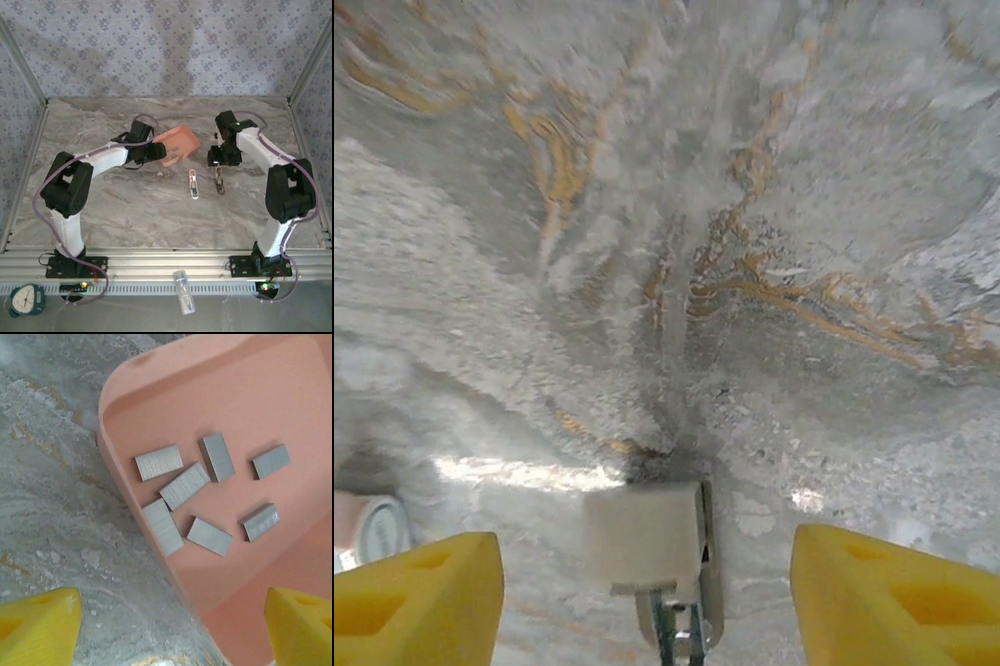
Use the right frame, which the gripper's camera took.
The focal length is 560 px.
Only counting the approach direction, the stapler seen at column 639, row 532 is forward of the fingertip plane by 0.5 centimetres.
